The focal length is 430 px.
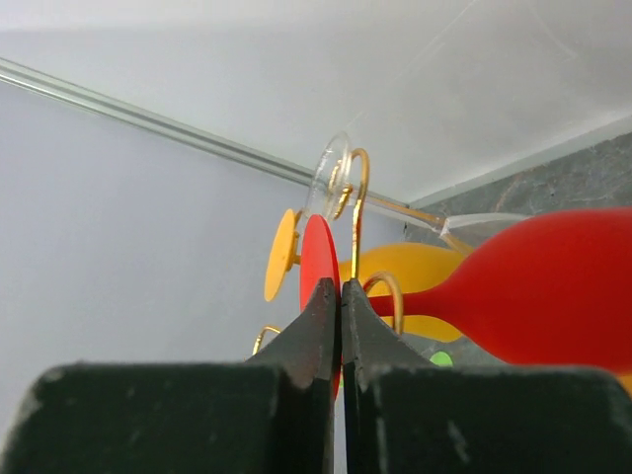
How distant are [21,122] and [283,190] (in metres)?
0.475

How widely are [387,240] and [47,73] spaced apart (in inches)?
28.49

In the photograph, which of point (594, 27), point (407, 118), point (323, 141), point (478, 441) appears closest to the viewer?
point (478, 441)

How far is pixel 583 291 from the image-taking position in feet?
0.517

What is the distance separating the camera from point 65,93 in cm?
78.0

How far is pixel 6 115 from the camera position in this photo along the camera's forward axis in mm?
764

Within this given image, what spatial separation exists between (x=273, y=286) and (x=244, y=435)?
305 millimetres

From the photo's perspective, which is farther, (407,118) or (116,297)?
(116,297)

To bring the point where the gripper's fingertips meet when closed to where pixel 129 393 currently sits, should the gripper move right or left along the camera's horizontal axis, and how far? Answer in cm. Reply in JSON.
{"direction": "left", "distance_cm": 2.3}

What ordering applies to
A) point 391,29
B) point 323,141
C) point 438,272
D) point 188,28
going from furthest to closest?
point 323,141 > point 188,28 > point 391,29 > point 438,272

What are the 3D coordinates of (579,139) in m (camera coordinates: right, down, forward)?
(0.336, -0.124, 0.521)

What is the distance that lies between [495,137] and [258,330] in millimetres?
559

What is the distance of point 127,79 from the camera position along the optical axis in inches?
28.43

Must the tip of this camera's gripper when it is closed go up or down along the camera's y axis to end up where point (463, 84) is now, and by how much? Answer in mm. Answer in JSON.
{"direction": "up", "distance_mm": 204}

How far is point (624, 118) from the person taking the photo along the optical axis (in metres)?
0.466

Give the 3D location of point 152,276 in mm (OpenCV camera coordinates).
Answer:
(-300, 72, 807)

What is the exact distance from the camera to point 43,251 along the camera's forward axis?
75.7 cm

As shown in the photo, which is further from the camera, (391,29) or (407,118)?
(407,118)

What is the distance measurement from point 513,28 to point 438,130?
22.1 cm

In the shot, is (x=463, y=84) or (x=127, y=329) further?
(x=127, y=329)

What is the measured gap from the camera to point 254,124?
76.5 cm

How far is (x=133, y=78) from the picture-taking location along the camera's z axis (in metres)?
0.712

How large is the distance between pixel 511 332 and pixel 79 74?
31.90 inches

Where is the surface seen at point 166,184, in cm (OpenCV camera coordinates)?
(-28.4, -10.1, 83.4)

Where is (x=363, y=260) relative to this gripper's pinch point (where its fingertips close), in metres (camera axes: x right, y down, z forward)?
(0.032, 0.002, 0.205)

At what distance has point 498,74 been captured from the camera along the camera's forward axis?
479mm

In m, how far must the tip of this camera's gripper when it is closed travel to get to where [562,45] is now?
0.413
